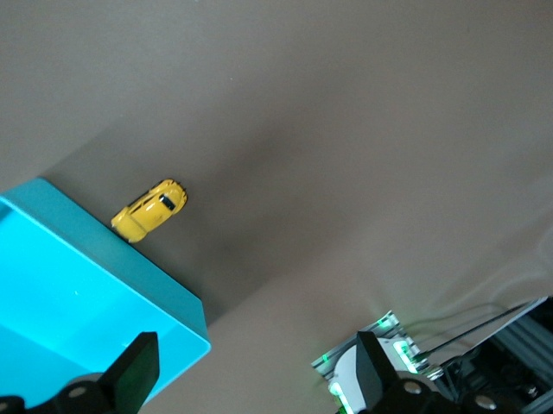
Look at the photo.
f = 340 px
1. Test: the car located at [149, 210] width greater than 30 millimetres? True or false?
true
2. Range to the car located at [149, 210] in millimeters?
439 millimetres
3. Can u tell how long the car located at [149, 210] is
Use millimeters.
108 millimetres
